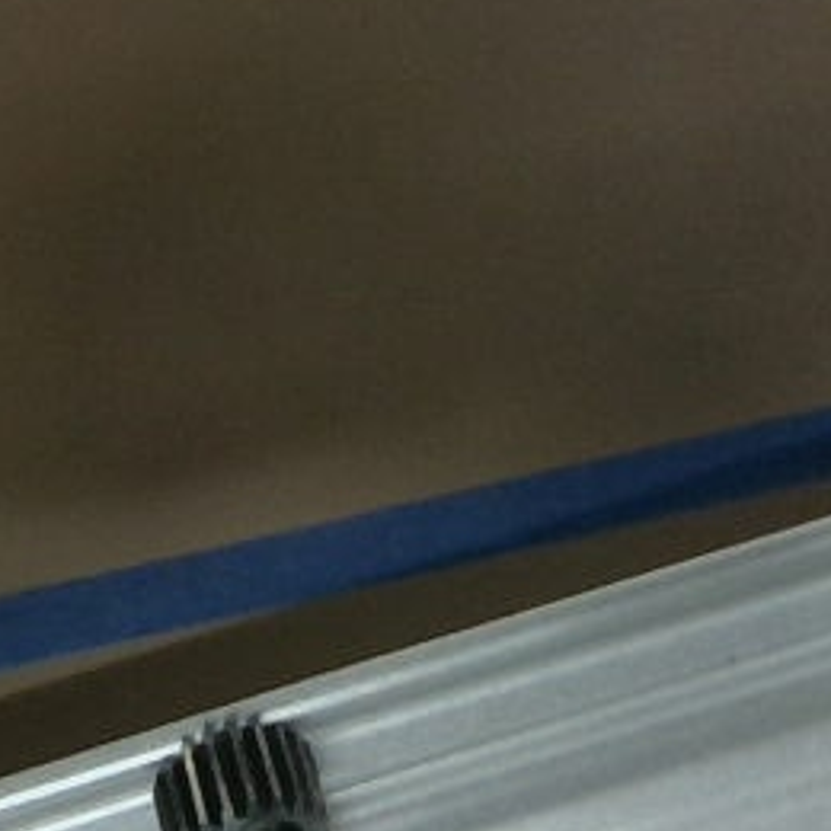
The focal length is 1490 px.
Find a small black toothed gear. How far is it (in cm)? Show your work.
Position in the image: (241, 794)
Opposite edges: (161, 819), (317, 783)
Apparent size = √((317 − 161)² + (819 − 783)²) = 160 px
Physical size ≈ 2.1 cm
Depth = focal length × physical size / apparent size = 1490 × 2.1 / 160 = 19.6 cm
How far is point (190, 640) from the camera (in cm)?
21.1
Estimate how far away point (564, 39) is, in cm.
22.3
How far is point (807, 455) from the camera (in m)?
0.215
